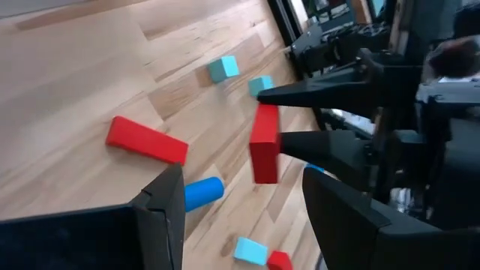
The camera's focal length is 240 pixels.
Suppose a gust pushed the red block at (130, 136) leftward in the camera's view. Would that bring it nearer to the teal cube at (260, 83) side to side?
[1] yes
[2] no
[2]
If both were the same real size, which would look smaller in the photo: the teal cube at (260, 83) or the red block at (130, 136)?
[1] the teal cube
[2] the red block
[1]
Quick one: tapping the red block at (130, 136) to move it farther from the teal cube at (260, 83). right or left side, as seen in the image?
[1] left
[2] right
[2]
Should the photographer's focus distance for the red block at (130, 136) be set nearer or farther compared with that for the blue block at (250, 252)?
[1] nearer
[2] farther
[1]
